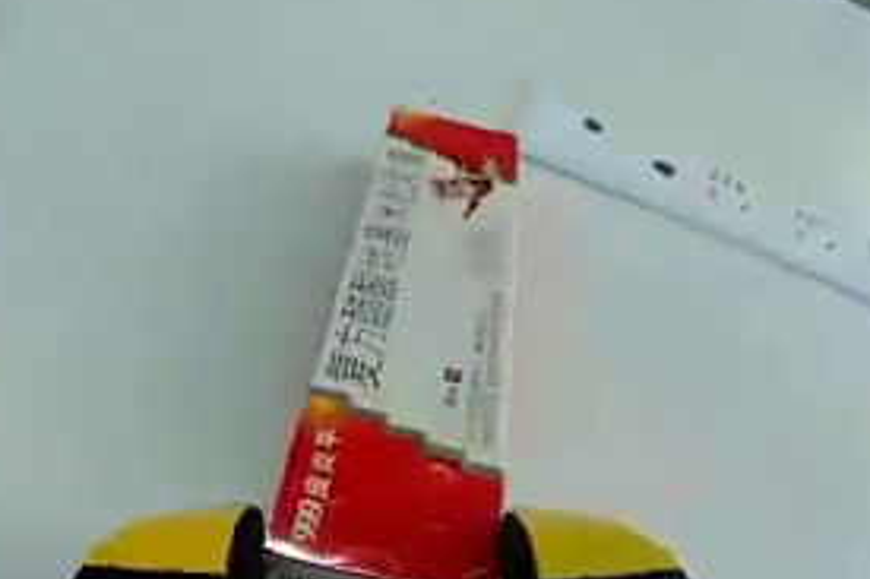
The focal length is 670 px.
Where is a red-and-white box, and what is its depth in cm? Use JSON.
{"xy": [390, 498], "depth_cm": 10.8}
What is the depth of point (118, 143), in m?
0.20
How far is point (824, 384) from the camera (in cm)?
17.4
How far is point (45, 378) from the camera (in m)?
0.14
